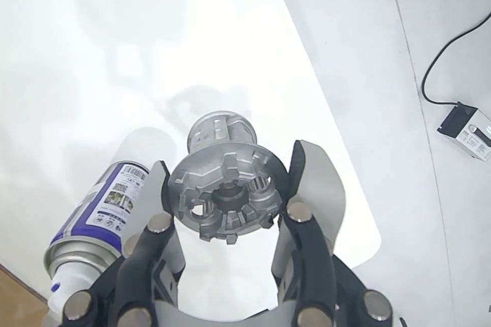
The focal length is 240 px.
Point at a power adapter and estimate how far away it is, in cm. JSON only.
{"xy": [473, 133], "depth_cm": 89.1}
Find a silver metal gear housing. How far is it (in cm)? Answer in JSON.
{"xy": [225, 196], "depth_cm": 11.0}
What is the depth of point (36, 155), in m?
0.192
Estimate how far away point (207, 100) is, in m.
0.187
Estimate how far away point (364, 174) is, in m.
0.980
